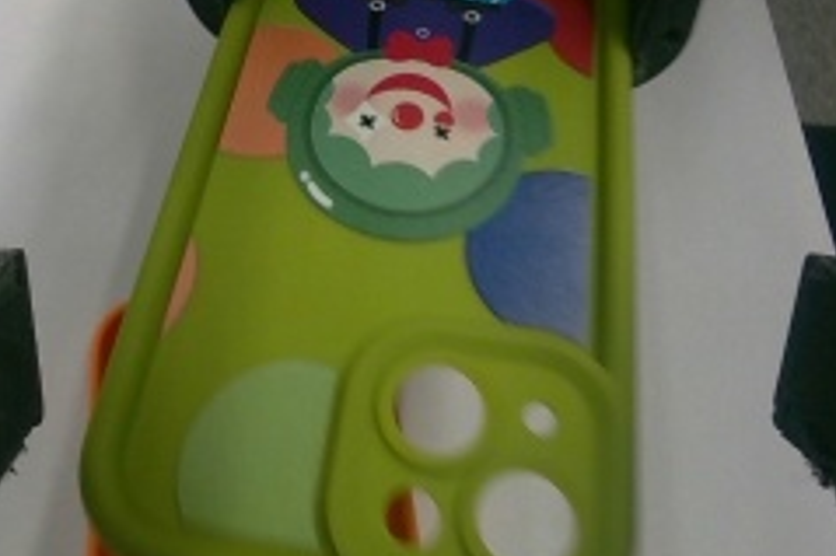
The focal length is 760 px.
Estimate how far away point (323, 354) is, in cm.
9.4
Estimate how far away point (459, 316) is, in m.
0.10
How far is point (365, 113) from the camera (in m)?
0.12
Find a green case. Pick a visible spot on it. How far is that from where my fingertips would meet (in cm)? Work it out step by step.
Where the fingertips would meet: pixel (404, 278), depth ≈ 11.4 cm
Green case: pixel (358, 459), depth ≈ 8.7 cm
Ahead = object depth - fingertip depth = 8.7 - 11.4 = -2.7 cm
Right of the fingertips ≈ -0.7 cm
Down from the fingertips ≈ 1.9 cm
Distance = sqrt(ahead^2 + right^2 + down^2) = sqrt((-2.7)^2 + (-0.7)^2 + 1.9^2) = 3.4 cm
